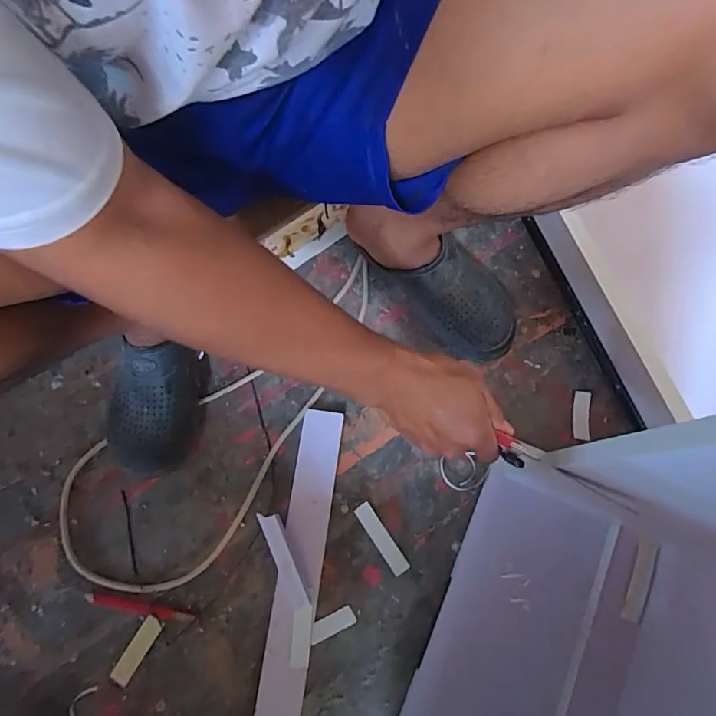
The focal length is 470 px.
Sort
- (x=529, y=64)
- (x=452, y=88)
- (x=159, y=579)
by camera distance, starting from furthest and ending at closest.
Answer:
1. (x=159, y=579)
2. (x=452, y=88)
3. (x=529, y=64)

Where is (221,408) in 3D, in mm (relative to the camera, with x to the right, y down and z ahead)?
(-171, 64, 591)

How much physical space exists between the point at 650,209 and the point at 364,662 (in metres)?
0.71

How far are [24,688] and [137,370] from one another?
35.9 cm

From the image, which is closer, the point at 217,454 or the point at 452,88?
the point at 452,88

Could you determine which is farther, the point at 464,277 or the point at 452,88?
the point at 464,277

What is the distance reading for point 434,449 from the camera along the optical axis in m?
0.43

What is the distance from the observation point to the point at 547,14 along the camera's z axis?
244 millimetres

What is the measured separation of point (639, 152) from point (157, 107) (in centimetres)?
29.7

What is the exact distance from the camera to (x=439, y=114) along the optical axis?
1.034ft

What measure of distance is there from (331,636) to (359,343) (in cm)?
35.0

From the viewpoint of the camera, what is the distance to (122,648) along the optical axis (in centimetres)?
52.3

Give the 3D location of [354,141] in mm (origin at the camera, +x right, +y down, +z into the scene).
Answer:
(-3, -168, 365)

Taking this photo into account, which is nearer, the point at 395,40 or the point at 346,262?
the point at 395,40

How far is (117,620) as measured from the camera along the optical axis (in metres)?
0.53

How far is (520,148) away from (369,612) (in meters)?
0.49

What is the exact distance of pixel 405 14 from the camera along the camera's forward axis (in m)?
0.30

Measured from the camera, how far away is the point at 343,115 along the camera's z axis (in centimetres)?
35.3

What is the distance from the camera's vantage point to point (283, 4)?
9.71 inches

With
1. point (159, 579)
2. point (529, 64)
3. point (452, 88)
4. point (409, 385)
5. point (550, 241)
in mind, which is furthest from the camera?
point (550, 241)

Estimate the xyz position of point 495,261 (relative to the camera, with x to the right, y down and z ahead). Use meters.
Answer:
(0.193, -0.135, 0.659)

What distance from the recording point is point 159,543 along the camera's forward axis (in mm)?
543

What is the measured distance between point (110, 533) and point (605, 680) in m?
0.56
